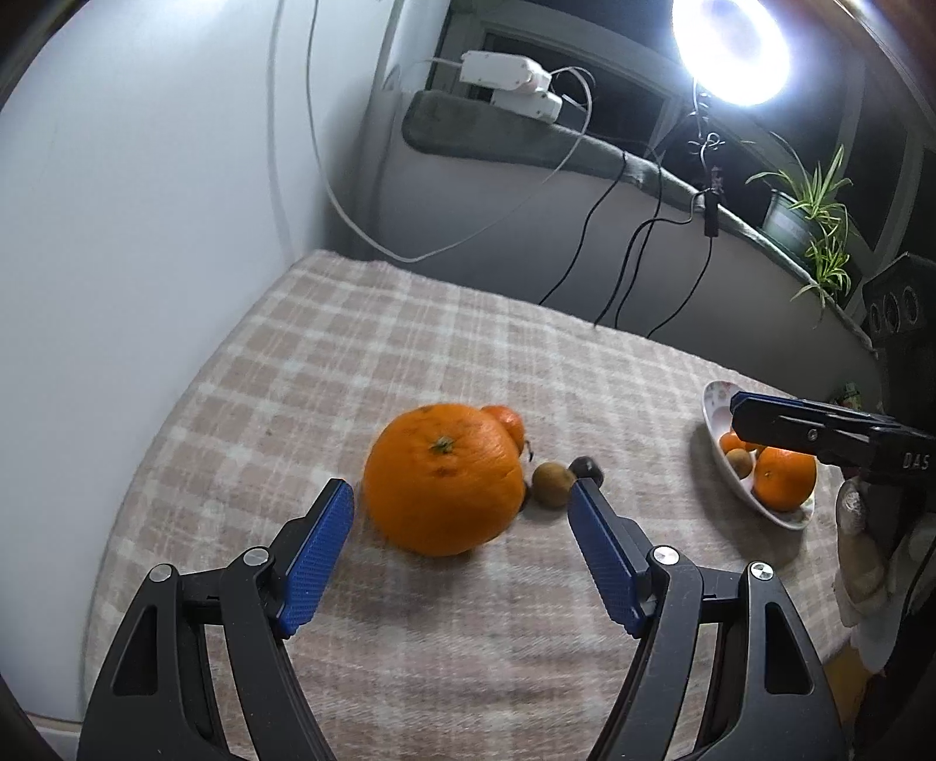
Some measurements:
What does the large orange seen at (443, 477) measure across? [centimetres] Format: JSON
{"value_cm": 7.2}

What's the distance from my viewpoint to the brown kiwi seen at (551, 483)? [centimetres] Format: JSON
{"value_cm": 19.6}

Compare the depth of the dark fruit seen at (587, 469) and the plate seen at (715, 410); which is closer to the camera? Format: JSON
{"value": "dark fruit"}

